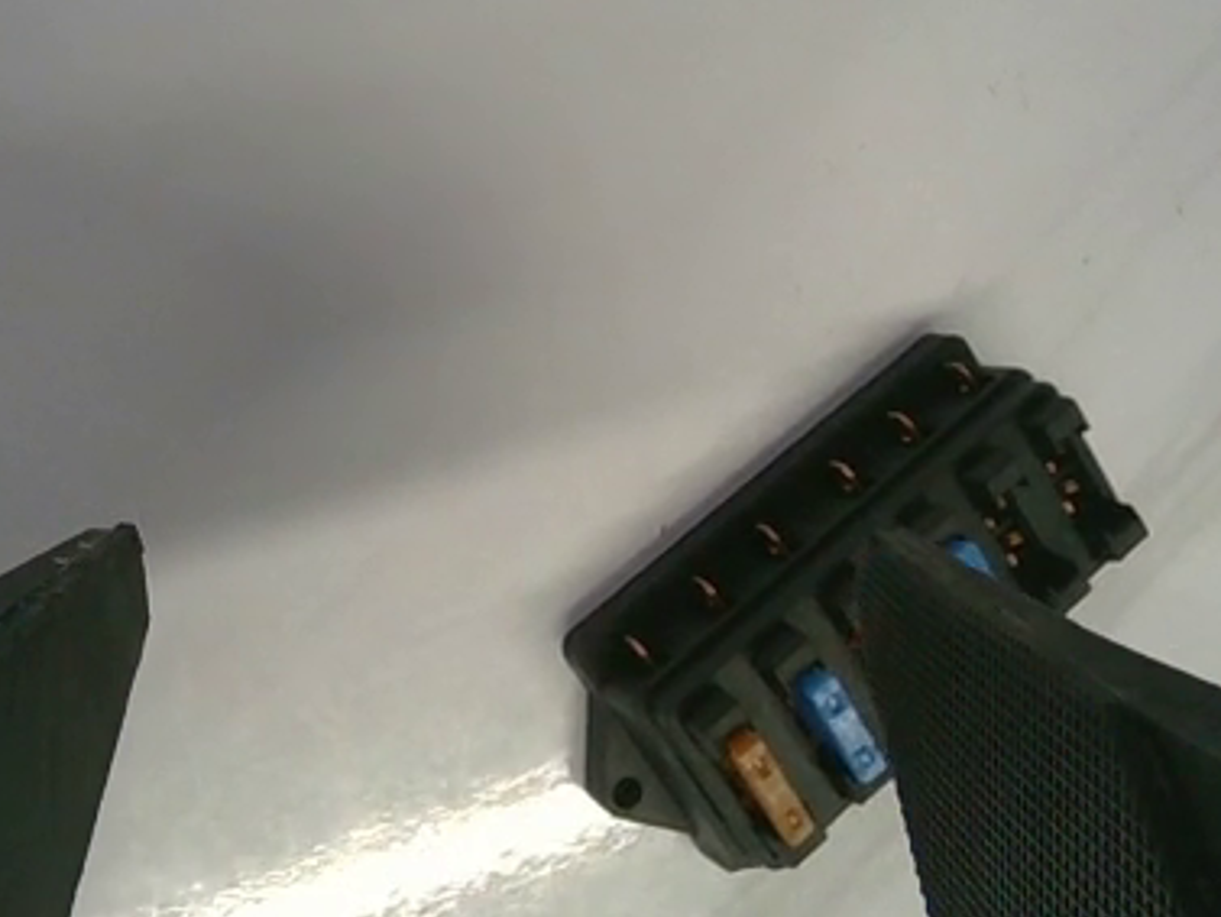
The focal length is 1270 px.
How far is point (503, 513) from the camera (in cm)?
21.6
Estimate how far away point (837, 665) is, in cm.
20.4
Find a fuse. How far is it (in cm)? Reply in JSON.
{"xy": [753, 766], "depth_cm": 19.2}
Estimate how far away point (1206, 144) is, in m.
0.263
